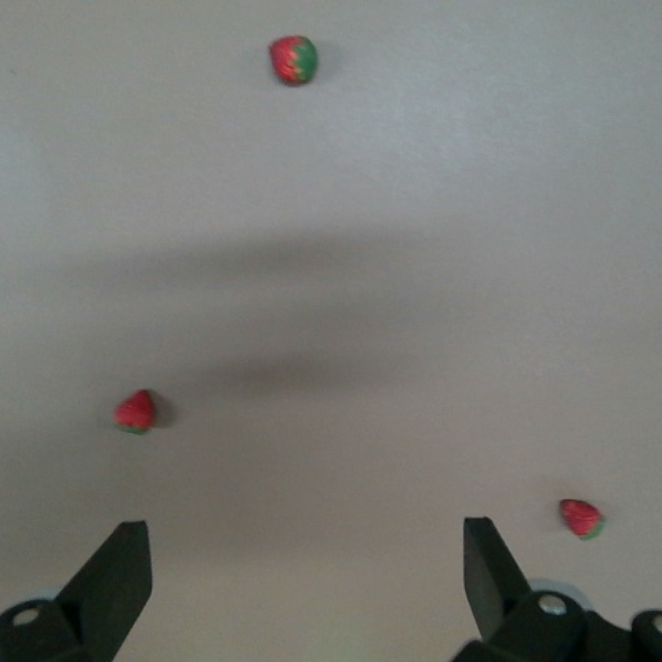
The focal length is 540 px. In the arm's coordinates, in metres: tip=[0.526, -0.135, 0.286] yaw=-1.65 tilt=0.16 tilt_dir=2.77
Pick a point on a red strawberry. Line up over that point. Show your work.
Red strawberry: at (135, 414)
Spot straight below the gripper: (342, 311)
Offset right in the picture ~ -0.177 m
Offset up in the picture ~ -0.085 m
Picture right, in the arm's axes = (cos(yaw), sin(yaw)) = (cos(-1.65), sin(-1.65)) = (-0.079, -0.997)
Picture up, in the arm's axes = (-sin(yaw), cos(yaw)) = (0.997, -0.079)
Move = offset right * picture right + offset up * picture up = -0.177 * (-0.079, -0.997) + (-0.085) * (0.997, -0.079) = (-0.071, 0.183) m
Goal = tip + move = (0.526, -0.135) + (-0.071, 0.183) = (0.455, 0.048) m
Distance to move = sqrt((-0.071)**2 + 0.183**2) = 0.196 m
Already lined up (within 0.02 m)? 0.196 >= 0.02, so no
